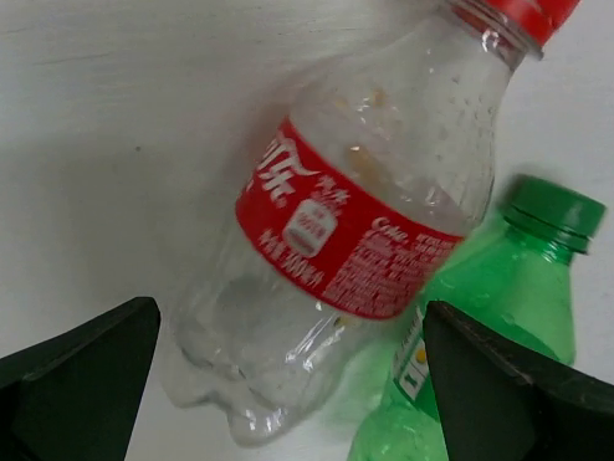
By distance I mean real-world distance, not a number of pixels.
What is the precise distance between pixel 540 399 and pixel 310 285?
0.067 m

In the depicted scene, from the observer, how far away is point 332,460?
0.271m

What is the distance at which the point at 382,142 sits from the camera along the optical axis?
12.2 cm

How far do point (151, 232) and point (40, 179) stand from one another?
38 mm

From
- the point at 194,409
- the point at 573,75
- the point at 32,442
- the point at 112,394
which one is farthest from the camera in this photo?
the point at 194,409

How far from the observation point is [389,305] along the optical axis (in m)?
0.138

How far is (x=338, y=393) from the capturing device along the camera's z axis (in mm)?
238

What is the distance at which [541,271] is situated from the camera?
0.566 feet

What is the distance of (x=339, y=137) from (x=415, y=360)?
0.325 ft

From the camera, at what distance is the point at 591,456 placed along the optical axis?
60mm

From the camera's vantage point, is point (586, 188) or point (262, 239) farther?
point (586, 188)

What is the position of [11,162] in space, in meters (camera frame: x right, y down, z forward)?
(-0.088, -0.020, 0.146)

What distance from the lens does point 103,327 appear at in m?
0.117

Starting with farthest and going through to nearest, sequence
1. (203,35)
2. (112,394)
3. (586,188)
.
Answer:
(586,188)
(203,35)
(112,394)

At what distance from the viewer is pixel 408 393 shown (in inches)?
7.15

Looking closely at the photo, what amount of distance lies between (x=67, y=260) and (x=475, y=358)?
13.7cm

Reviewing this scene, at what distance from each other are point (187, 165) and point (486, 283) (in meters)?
0.113

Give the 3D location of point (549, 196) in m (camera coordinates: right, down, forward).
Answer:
(0.084, -0.011, 0.169)

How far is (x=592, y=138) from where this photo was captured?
18.1cm

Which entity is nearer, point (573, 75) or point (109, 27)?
point (109, 27)

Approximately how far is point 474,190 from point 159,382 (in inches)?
6.08

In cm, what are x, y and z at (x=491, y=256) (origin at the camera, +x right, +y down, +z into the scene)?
(6.9, 1.0, 18.2)

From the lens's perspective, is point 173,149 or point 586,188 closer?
point 173,149
